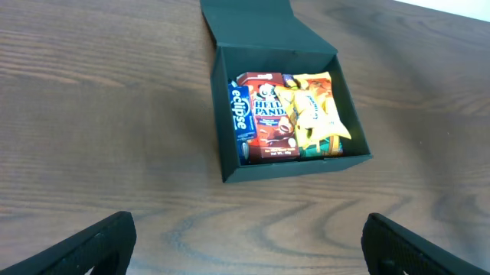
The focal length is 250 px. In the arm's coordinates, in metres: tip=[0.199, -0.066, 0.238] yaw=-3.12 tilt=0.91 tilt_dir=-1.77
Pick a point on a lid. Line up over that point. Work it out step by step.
Lid: pixel (250, 23)
Going straight down, the gripper lands at: (191, 242)
Error right in the picture ~ 0.065 m
Error up in the picture ~ 0.361 m
Picture right, in the arm's axes = (cos(yaw), sin(yaw)) = (cos(-3.12), sin(-3.12)) = (-1.000, -0.022)
Picture up, in the arm's axes = (-sin(yaw), cos(yaw)) = (0.022, -1.000)
Move = error right * picture right + error up * picture up = 0.065 * (-1.000, -0.022) + 0.361 * (0.022, -1.000) = (-0.057, -0.362) m
Target = tip + move = (0.199, -0.066) + (-0.057, -0.362) = (0.142, -0.428) m
Distance to move = sqrt((-0.057)**2 + (-0.362)**2) = 0.366 m
Lined up before moving (within 0.02 m)? 0.366 >= 0.02, so no
